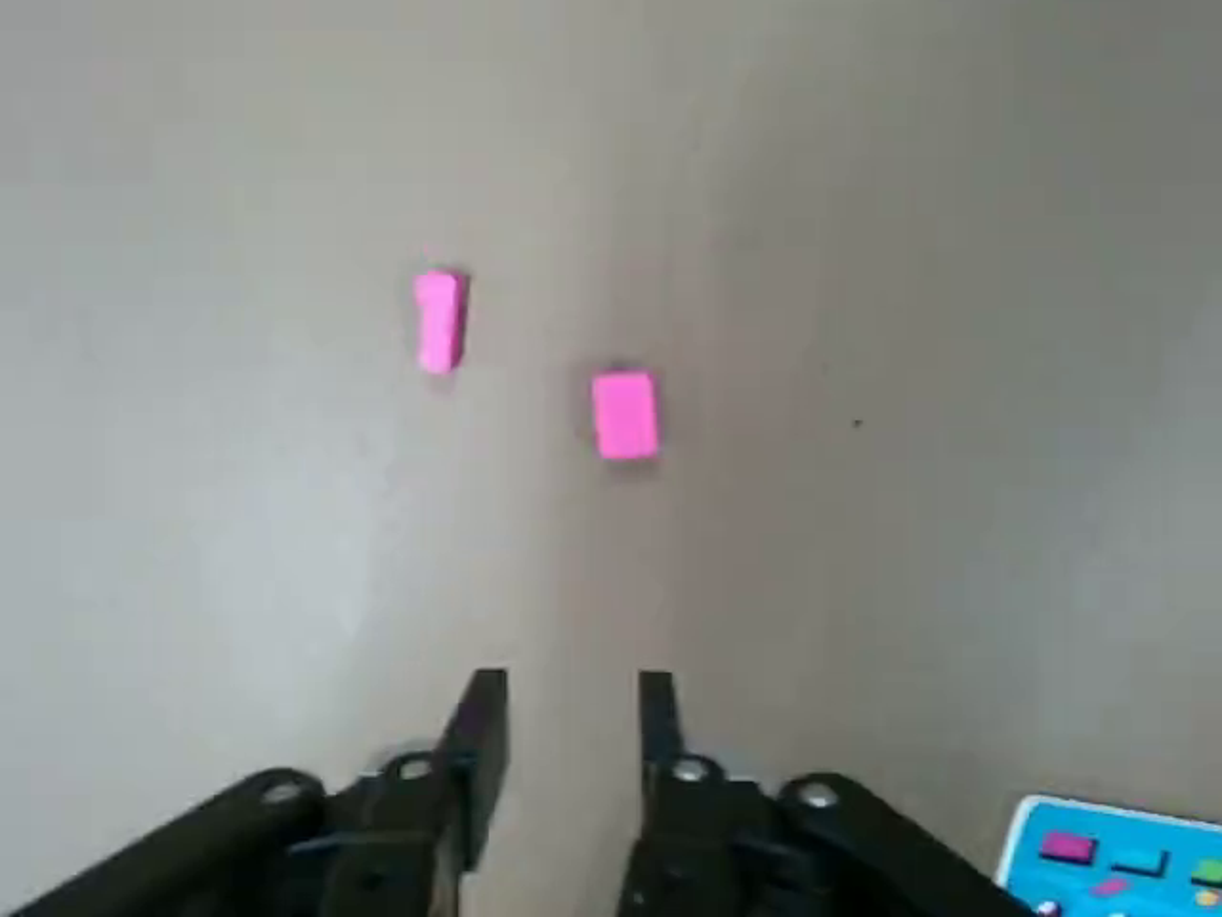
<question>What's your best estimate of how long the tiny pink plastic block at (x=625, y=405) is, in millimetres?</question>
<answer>34 millimetres</answer>
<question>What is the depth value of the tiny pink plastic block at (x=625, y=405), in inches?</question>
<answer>11.4 inches</answer>
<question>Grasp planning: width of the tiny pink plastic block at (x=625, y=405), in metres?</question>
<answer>0.024 metres</answer>
